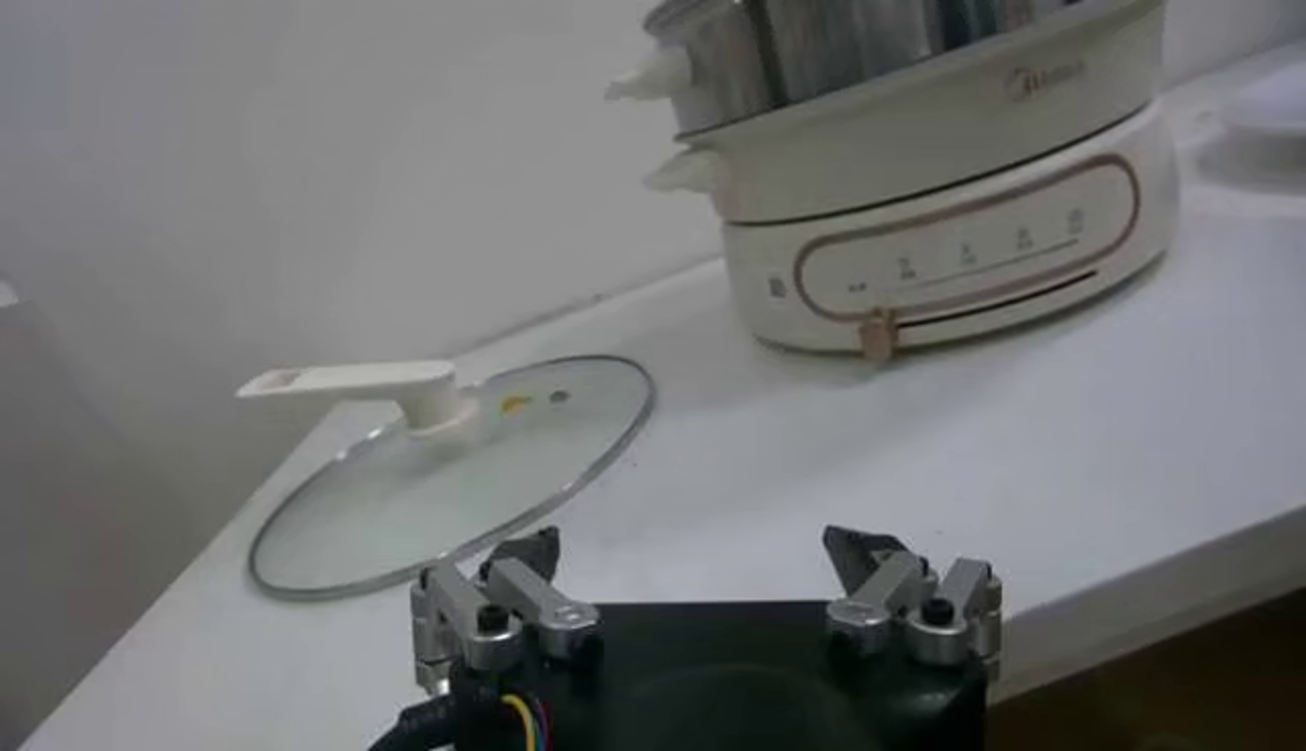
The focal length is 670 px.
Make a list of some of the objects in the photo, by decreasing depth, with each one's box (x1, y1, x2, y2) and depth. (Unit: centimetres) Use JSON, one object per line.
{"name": "glass pot lid", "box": [239, 355, 655, 600], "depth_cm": 43.9}
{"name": "stainless steel steamer pot", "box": [645, 0, 1082, 133], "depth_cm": 34.2}
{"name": "white electric cooker", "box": [610, 0, 1177, 361], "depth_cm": 33.1}

